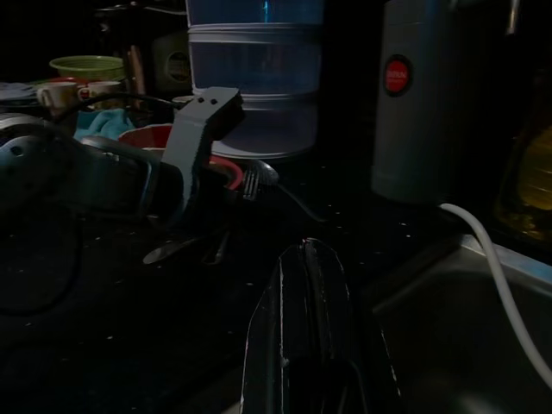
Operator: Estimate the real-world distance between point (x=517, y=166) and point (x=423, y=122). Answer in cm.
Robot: About 12.2 cm
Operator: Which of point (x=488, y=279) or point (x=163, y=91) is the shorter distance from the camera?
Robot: Point (x=488, y=279)
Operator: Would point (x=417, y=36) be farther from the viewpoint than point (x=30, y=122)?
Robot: Yes
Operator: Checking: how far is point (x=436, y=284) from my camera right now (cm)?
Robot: About 38.2 cm
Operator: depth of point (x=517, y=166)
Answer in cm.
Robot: About 40.7 cm
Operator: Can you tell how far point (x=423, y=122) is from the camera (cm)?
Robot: About 40.6 cm
